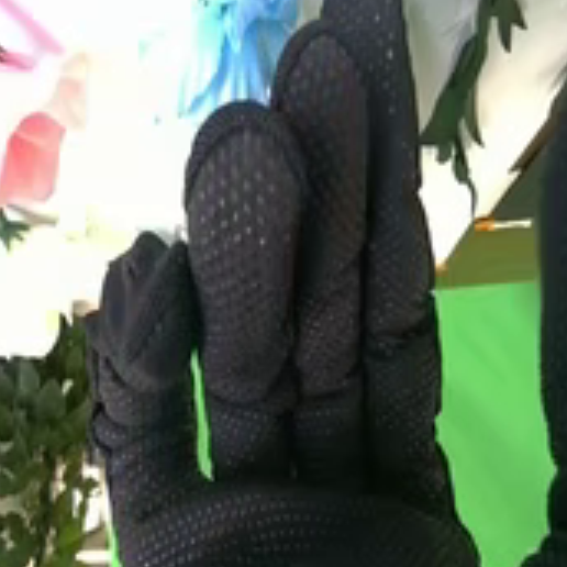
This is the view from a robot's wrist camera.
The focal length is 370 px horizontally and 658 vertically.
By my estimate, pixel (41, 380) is 8ft from the camera.
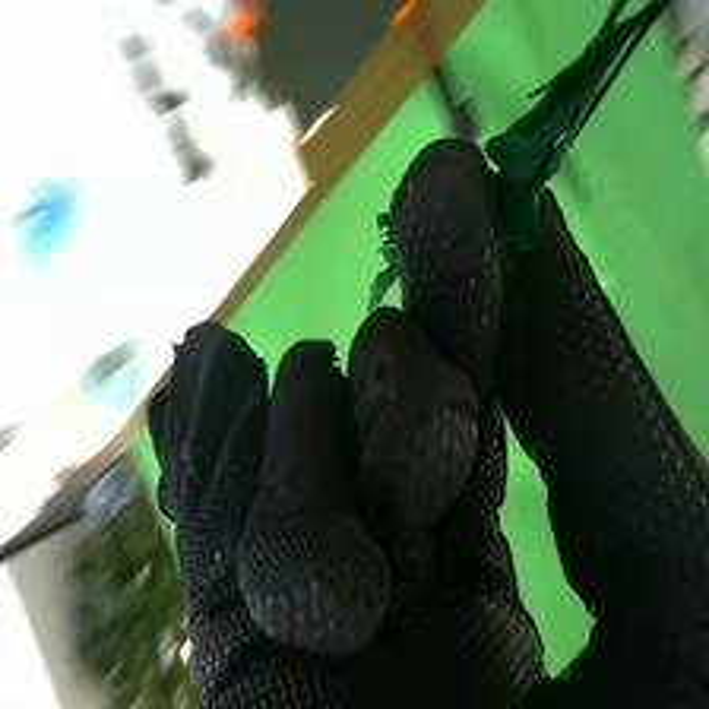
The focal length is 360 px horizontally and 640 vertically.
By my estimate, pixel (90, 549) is 9ft from the camera.
